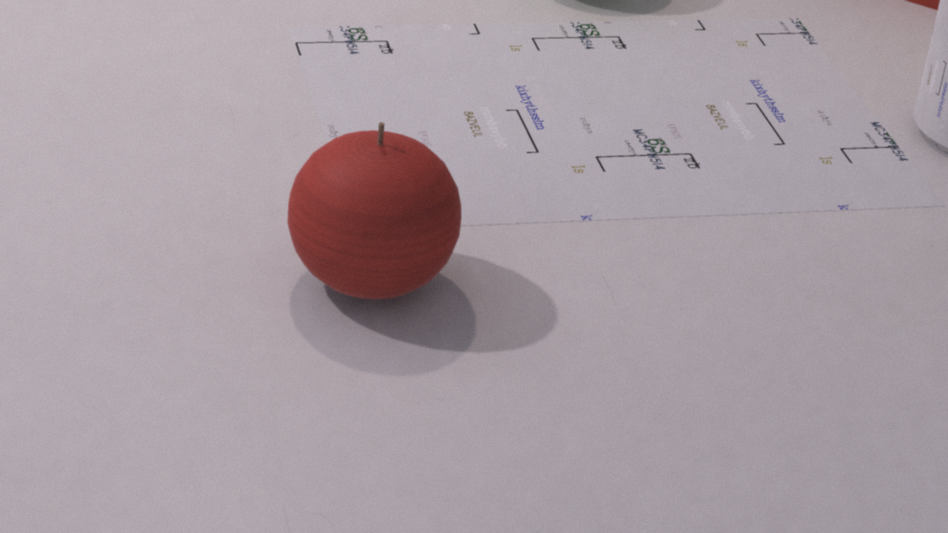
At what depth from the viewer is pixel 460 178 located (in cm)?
101.1

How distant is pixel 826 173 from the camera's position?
1.048 m

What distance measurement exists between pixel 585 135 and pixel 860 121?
0.504 ft

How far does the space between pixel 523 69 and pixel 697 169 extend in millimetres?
128

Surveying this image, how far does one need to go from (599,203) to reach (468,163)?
69mm

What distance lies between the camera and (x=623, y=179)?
102.4cm

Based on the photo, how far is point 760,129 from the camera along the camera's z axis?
3.547ft

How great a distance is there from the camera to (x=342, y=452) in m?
0.820

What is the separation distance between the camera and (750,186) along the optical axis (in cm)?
102.9

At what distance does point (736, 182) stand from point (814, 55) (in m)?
0.162

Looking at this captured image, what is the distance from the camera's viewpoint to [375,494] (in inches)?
31.51

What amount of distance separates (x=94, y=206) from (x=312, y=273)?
0.123 m

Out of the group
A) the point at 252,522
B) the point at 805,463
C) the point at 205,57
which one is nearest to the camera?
the point at 252,522

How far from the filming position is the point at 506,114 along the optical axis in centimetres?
107.0

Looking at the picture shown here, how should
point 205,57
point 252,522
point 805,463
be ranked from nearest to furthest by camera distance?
point 252,522 → point 805,463 → point 205,57

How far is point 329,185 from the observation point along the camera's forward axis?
0.877 m

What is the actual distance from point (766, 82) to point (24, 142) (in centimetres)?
39.8

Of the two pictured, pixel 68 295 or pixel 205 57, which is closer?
pixel 68 295

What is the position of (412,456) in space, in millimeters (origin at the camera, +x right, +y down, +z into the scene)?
(-24, 75, 822)

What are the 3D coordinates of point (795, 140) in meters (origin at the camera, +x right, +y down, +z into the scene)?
(0.166, -0.065, 1.075)

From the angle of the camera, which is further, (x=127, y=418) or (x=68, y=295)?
(x=68, y=295)

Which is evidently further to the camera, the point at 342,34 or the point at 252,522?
the point at 342,34

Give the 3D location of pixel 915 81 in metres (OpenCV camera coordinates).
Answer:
(0.244, -0.102, 1.147)
